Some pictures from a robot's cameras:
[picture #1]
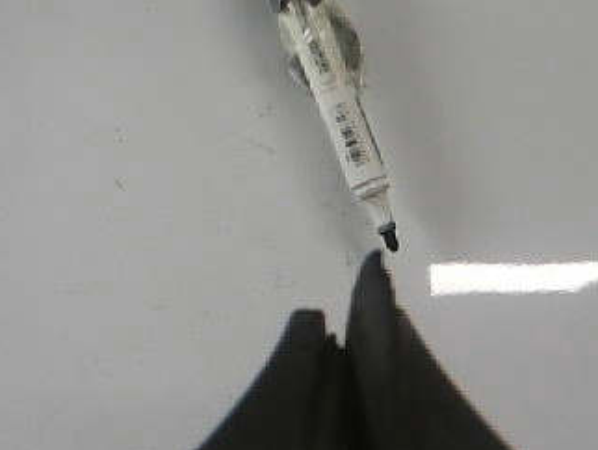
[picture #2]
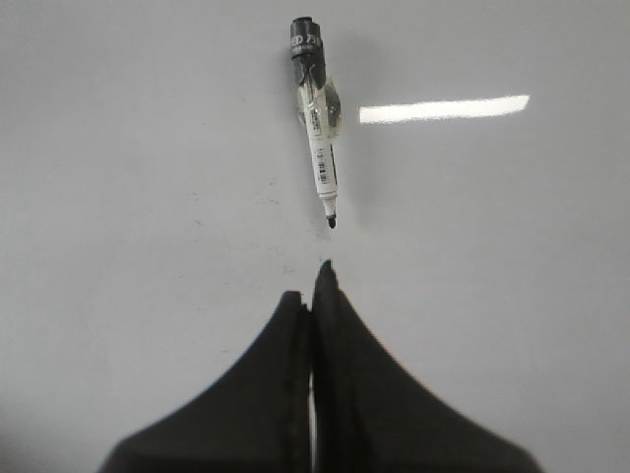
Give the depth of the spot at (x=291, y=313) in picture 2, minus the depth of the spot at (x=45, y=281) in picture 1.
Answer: -9.9 in
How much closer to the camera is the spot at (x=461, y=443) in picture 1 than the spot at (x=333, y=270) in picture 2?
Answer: 10.7 in
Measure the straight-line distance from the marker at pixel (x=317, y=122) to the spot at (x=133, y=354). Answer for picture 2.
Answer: Approx. 8.7 in
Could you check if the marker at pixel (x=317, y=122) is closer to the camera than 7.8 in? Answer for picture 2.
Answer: No
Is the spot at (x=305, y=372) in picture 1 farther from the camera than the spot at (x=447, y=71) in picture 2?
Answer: No
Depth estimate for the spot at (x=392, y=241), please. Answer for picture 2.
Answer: Approx. 13.7 in
